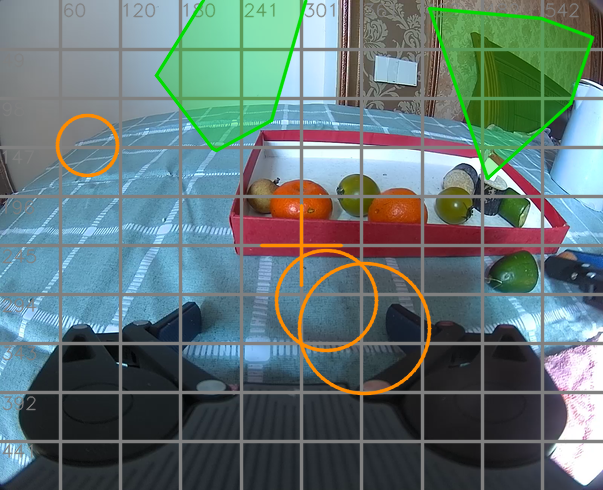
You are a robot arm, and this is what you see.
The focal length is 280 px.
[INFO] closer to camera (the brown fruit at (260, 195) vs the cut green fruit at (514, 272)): The cut green fruit.
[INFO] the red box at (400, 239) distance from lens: 7.0 inches.
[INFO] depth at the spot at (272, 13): 25.3 inches.
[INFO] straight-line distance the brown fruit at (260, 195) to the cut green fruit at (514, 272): 7.8 inches.
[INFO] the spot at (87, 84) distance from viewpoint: 24.0 inches.
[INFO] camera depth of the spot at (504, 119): 34.3 inches.
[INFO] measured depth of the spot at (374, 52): 27.8 inches.
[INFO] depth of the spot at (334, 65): 28.6 inches.
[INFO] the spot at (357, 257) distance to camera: 7.6 inches.
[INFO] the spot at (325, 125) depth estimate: 18.0 inches.
